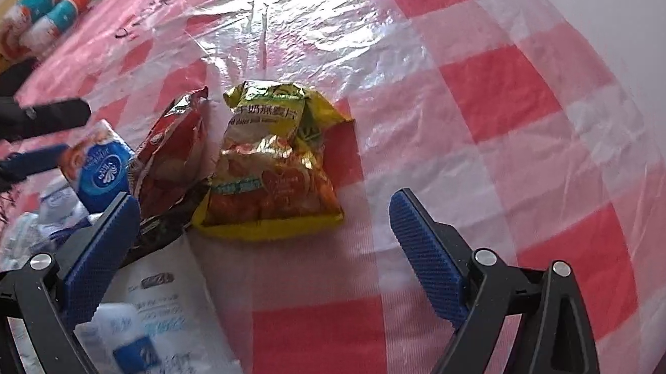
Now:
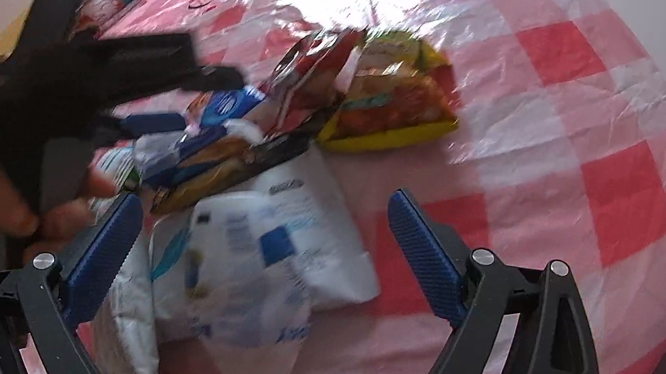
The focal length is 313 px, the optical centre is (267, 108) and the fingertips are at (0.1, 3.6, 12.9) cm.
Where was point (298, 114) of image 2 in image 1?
[171, 192]
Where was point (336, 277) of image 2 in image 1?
out of view
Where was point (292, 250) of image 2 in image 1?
[153, 361]
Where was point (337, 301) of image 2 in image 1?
out of view
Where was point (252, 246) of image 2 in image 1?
[108, 359]
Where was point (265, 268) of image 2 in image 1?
out of view
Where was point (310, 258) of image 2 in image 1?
[179, 363]
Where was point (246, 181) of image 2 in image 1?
[119, 270]
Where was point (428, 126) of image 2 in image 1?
[307, 219]
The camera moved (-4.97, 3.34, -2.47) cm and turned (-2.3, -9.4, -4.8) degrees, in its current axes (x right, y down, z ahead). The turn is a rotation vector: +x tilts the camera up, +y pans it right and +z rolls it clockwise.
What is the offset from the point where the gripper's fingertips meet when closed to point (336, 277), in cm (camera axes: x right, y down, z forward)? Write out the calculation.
Match in image 1: out of view, so can't triangulate
Depth ≈ 12.1 cm
Right of the camera ≈ 3.0 cm
Down from the camera ≈ 7.5 cm
From the fingertips = (right, down, depth) − fingertips = (3.0, 7.5, 12.1) − (0.1, 3.6, 12.9) = (2.9, 3.9, -0.8) cm
Between the fingers? no
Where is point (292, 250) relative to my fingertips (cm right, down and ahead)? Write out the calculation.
Match in image 1: (153, 361)
Lens distortion: too large to triangulate
Depth ≈ 12.5 cm
Right of the camera ≈ 1.1 cm
Down from the camera ≈ 6.2 cm
From the fingertips = (right, down, depth) − fingertips = (1.1, 6.2, 12.5) − (0.1, 3.6, 12.9) = (1.0, 2.6, -0.4) cm
Between the fingers? no
